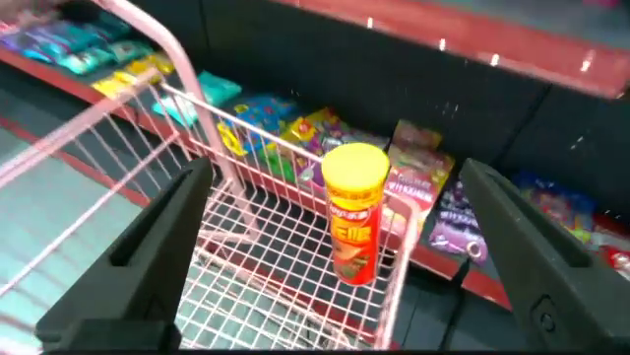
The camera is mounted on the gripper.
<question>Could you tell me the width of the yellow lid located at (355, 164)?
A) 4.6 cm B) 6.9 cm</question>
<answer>B)</answer>
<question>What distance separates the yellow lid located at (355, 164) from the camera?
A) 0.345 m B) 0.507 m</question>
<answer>A)</answer>
